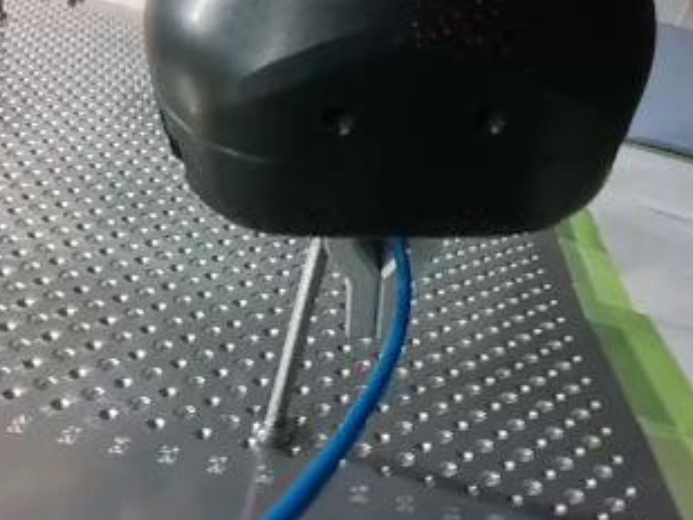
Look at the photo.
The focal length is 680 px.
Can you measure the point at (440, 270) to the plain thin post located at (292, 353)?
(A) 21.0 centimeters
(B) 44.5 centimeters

A

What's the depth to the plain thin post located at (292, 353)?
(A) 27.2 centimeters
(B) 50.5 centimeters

A

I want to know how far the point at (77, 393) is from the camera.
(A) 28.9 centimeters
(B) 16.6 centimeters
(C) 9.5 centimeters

A

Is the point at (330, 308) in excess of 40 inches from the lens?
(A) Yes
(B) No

B

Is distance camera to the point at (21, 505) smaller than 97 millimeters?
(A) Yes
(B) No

B

